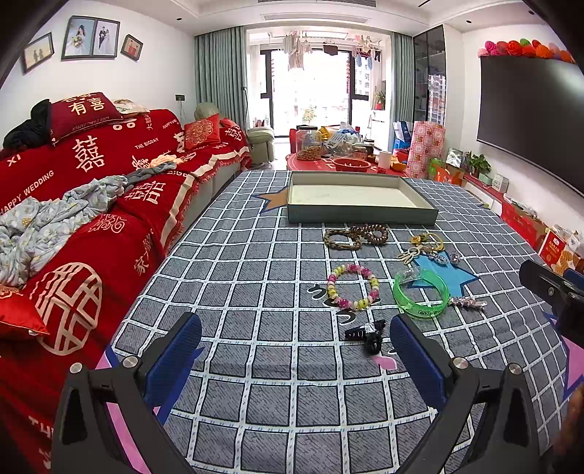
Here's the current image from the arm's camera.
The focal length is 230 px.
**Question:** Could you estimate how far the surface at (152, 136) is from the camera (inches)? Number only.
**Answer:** 57.8

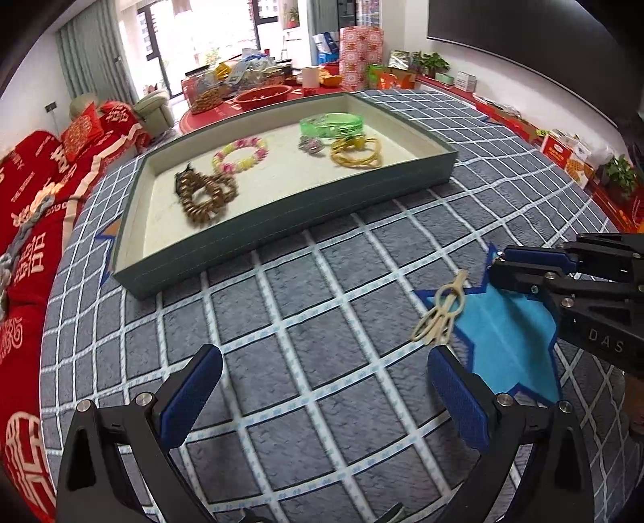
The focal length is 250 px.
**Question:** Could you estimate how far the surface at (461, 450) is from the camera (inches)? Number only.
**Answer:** 3.5

